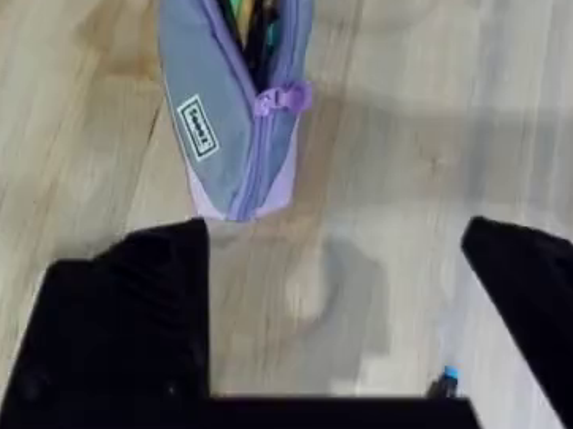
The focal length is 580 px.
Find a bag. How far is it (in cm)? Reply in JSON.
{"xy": [235, 54], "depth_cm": 34.3}
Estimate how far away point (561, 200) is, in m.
0.43
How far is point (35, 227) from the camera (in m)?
0.42
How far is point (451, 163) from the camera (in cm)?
43.1
